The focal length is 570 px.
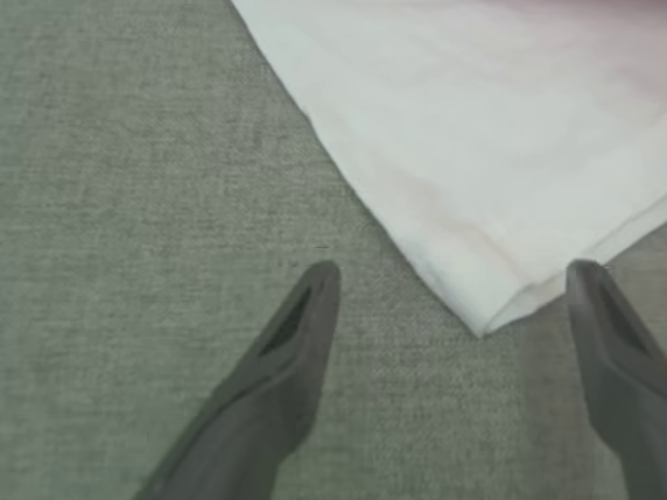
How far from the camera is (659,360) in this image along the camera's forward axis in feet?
0.242

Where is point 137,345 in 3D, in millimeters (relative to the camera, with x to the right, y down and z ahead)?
(-34, 17, 107)

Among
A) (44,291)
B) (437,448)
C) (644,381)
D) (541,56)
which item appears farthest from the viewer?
(541,56)

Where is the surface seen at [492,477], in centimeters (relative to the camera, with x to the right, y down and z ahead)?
(2.6, 3.8, 9.0)

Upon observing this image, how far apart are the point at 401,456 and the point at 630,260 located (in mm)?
61

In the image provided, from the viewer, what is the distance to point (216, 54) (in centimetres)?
14.1

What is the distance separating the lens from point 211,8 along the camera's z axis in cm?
14.9

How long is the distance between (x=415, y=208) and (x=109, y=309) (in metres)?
0.060

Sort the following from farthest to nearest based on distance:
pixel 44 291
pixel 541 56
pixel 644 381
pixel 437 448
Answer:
pixel 541 56, pixel 44 291, pixel 437 448, pixel 644 381

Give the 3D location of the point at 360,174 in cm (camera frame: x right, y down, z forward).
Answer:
(0.6, -1.6, 12.0)

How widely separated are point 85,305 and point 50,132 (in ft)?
0.141

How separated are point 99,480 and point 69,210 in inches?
2.09

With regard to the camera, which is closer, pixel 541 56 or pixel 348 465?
pixel 348 465

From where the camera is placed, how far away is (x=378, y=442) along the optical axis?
0.095 metres

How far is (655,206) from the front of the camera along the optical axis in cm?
11.3

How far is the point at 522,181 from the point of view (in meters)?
0.117

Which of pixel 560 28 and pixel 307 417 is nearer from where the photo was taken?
pixel 307 417

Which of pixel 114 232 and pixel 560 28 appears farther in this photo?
pixel 560 28

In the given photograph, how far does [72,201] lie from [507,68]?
10.1 centimetres

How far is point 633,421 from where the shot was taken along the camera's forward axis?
2.77 inches

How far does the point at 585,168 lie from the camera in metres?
0.118

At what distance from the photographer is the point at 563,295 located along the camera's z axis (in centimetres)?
10.5

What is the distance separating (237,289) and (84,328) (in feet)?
0.089
